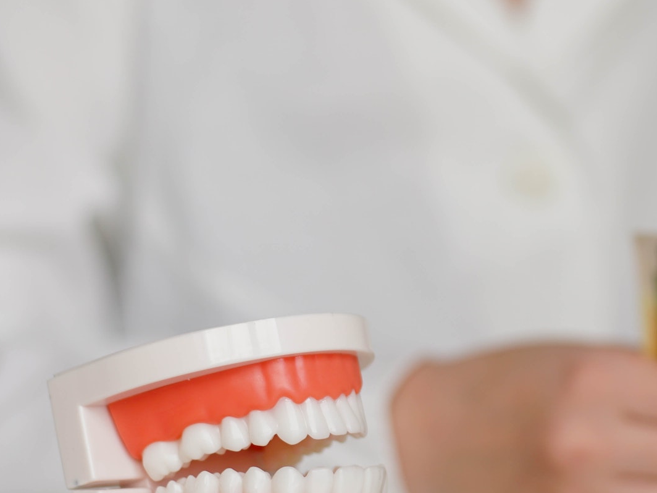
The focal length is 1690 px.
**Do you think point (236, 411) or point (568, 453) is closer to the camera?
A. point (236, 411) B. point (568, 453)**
A

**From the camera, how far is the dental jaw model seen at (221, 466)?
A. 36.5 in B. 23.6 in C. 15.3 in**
C

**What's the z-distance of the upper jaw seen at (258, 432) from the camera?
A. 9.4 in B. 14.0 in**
B

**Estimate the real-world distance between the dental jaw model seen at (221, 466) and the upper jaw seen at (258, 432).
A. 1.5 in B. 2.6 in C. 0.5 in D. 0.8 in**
A

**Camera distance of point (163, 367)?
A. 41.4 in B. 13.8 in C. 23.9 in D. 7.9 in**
B

